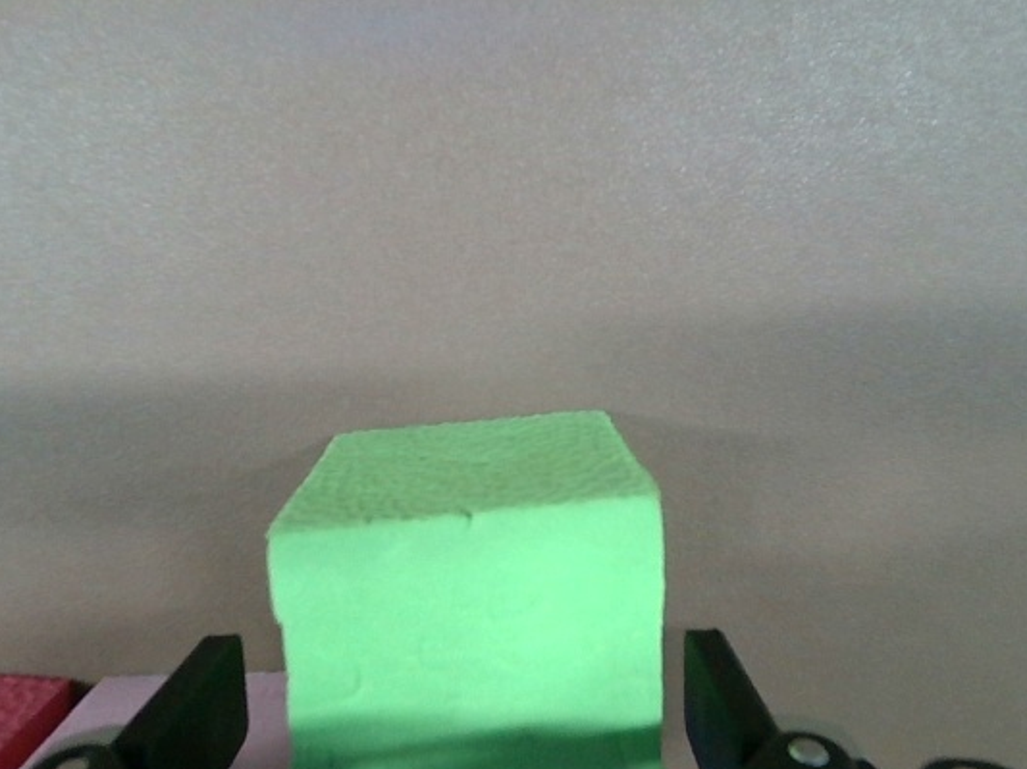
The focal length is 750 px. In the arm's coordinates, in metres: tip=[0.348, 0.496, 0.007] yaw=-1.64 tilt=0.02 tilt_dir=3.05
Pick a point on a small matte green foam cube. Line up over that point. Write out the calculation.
Small matte green foam cube: at (467, 569)
Going straight down, the gripper lands at: (468, 640)
Offset right in the picture ≈ 0.003 m
Offset up in the picture ≈ 0.037 m
Picture right, in the arm's axes = (cos(yaw), sin(yaw)) = (cos(-1.64), sin(-1.64)) = (-0.069, -0.998)
Picture up, in the arm's axes = (-sin(yaw), cos(yaw)) = (0.998, -0.069)
Move = offset right · picture right + offset up · picture up = 0.003 · (-0.069, -0.998) + 0.037 · (0.998, -0.069) = (0.037, -0.006) m
New position = tip + move = (0.348, 0.496) + (0.037, -0.006) = (0.385, 0.490) m
Distance to move = √(0.037² + (-0.006)²) = 0.037 m
Already lined up (within 0.02 m)? 0.037 ≥ 0.02, so no
